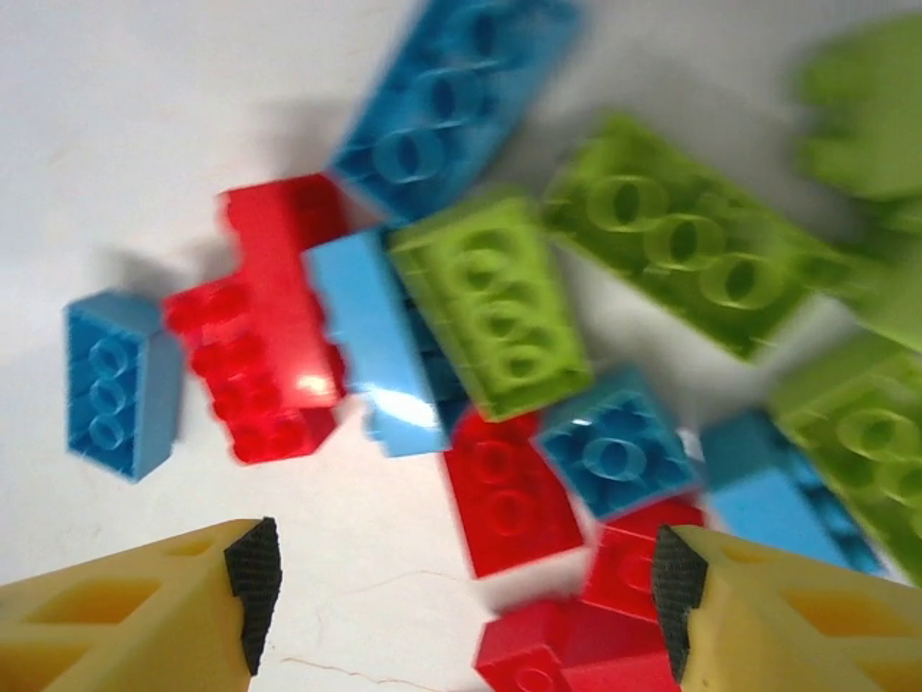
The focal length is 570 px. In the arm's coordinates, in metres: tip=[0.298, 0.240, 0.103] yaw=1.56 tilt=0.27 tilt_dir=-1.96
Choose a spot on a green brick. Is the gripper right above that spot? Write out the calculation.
Green brick: at (476, 265)
Going straight down, the gripper lands at: (528, 377)
Offset right in the picture ≈ -0.013 m
Offset up in the picture ≈ 0.033 m
Picture right, in the arm's axes = (cos(yaw), sin(yaw)) = (cos(1.56), sin(1.56)) = (0.011, 1.000)
Picture up, in the arm's axes = (-sin(yaw), cos(yaw)) = (-1.000, 0.011)
Move = offset right × picture right + offset up × picture up = -0.013 × (0.011, 1.000) + 0.033 × (-1.000, 0.011) = (-0.033, -0.013) m
Goal = tip + move = (0.298, 0.240) + (-0.033, -0.013) = (0.265, 0.227) m
Distance to move = √((-0.033)² + (-0.013)²) = 0.035 m
Lined up (within 0.02 m)? 0.035 ≥ 0.02, so no
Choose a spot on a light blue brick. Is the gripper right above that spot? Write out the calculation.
Light blue brick: at (610, 440)
Going straight down, the gripper lands at: (528, 377)
Offset right in the picture ≈ 0.024 m
Offset up in the picture ≈ -0.014 m
Picture right, in the arm's axes = (cos(yaw), sin(yaw)) = (cos(1.56), sin(1.56)) = (0.011, 1.000)
Picture up, in the arm's axes = (-sin(yaw), cos(yaw)) = (-1.000, 0.011)
Move = offset right × picture right + offset up × picture up = 0.024 × (0.011, 1.000) + (-0.014) × (-1.000, 0.011) = (0.014, 0.024) m
Goal = tip + move = (0.298, 0.240) + (0.014, 0.024) = (0.312, 0.264) m
Distance to move = √(0.014² + 0.024²) = 0.028 m
Lined up (within 0.02 m)? 0.028 ≥ 0.02, so no
